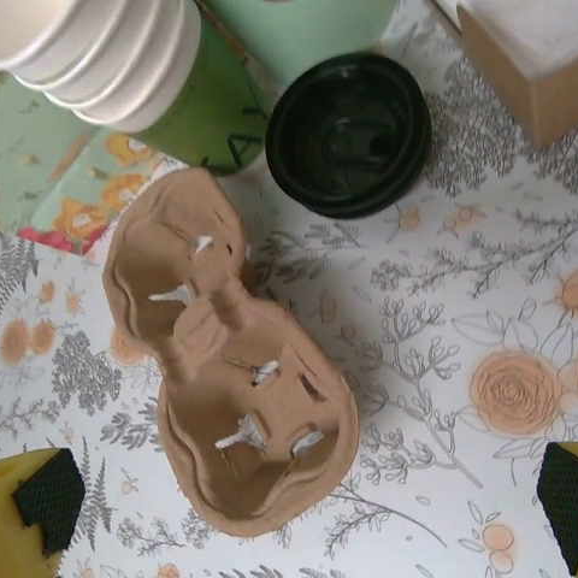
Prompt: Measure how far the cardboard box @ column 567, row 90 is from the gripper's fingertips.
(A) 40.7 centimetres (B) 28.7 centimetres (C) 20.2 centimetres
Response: C

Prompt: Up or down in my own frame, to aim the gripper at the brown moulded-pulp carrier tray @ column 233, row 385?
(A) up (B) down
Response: B

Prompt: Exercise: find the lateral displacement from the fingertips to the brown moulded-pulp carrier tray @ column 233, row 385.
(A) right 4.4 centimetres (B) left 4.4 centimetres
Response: B

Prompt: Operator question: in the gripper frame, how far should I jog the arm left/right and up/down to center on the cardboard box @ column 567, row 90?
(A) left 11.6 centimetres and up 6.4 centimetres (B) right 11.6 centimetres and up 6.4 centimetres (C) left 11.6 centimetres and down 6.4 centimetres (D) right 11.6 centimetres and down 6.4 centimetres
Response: B

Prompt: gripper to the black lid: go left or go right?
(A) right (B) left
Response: A

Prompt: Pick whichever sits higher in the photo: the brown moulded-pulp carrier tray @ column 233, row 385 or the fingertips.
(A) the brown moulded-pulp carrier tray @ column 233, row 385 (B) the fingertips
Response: A

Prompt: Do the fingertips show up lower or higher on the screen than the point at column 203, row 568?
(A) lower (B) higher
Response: B

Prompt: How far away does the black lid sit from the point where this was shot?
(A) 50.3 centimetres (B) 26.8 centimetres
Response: B

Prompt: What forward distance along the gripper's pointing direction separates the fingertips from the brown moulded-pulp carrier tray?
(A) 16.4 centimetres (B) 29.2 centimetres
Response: A

